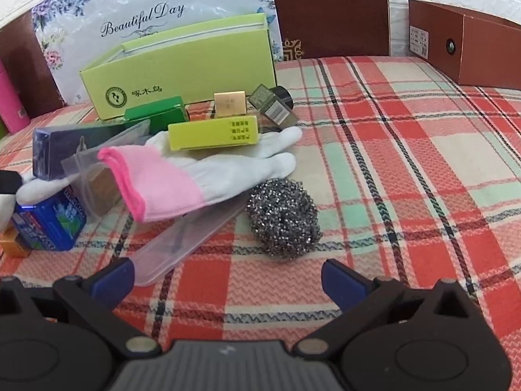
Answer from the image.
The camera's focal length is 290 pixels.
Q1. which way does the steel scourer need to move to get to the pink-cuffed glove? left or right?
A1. left

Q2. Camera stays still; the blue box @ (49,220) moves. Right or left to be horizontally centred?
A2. right

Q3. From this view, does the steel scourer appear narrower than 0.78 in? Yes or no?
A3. no

